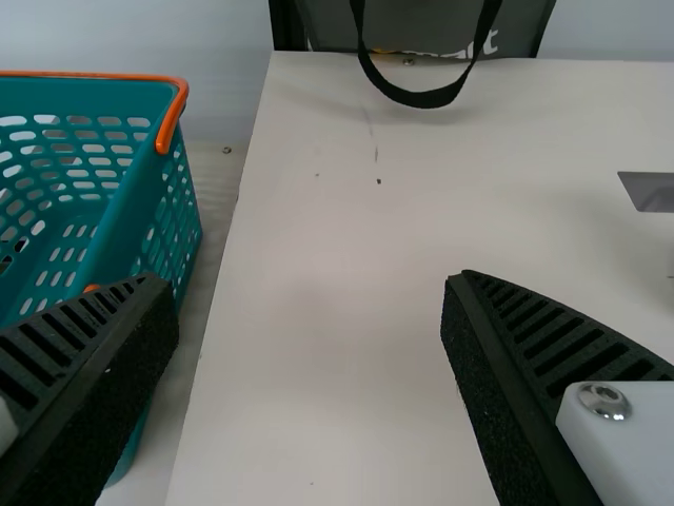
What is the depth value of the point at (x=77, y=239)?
51.7 centimetres
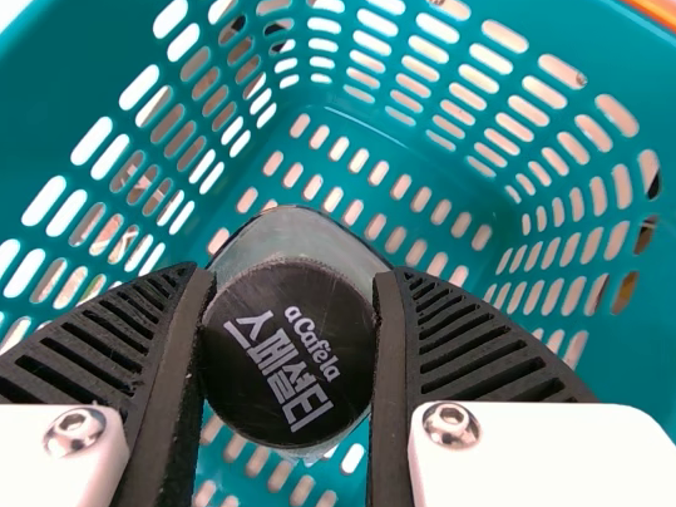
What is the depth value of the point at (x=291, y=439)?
10.5 centimetres
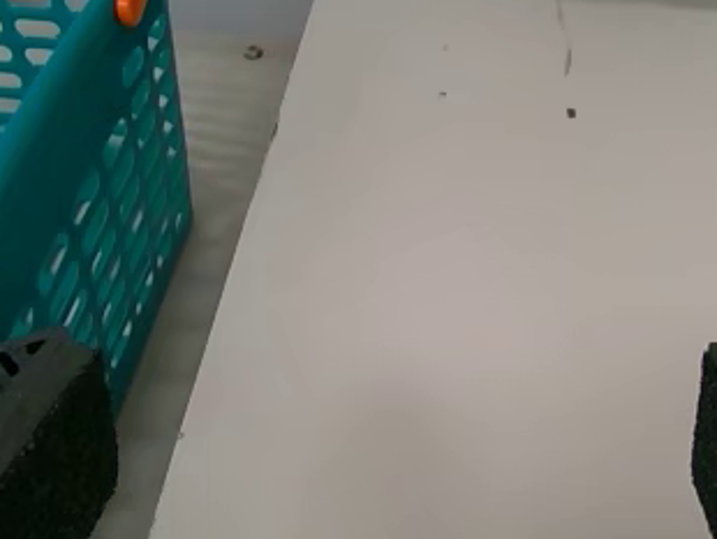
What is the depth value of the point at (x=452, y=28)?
43.6 centimetres
